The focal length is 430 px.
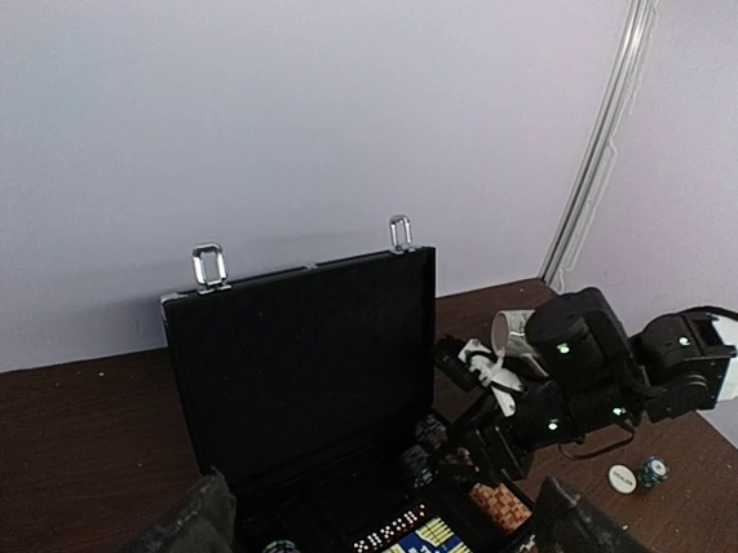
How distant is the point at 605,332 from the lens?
29.1cm

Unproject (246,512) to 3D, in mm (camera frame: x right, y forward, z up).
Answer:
(-122, 373, -231)

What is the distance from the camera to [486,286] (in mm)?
905

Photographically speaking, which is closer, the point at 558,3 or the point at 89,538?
the point at 89,538

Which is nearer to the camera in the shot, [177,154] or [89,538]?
[89,538]

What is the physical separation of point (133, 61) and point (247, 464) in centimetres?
43.3

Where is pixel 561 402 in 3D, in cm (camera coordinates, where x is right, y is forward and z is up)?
(16.3, 33.5, -10.7)

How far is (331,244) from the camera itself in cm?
64.8

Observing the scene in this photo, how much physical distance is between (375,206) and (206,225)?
0.830ft

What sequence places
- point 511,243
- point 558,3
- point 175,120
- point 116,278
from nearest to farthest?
point 175,120 < point 116,278 < point 558,3 < point 511,243

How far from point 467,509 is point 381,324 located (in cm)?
22.8

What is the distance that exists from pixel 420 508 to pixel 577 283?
738 mm

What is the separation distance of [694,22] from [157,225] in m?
0.995

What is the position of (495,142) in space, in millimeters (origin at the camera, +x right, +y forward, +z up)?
(216, 700, 229)

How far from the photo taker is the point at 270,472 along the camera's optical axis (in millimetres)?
406

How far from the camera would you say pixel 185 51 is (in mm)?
402

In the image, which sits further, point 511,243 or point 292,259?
point 511,243

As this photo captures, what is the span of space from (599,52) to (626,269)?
46.3 centimetres

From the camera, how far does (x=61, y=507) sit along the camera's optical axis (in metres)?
0.336

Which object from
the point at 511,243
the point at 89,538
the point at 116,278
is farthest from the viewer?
the point at 511,243

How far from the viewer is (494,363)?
1.219ft

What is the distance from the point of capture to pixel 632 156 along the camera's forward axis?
30.69 inches

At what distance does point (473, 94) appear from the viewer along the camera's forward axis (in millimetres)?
625
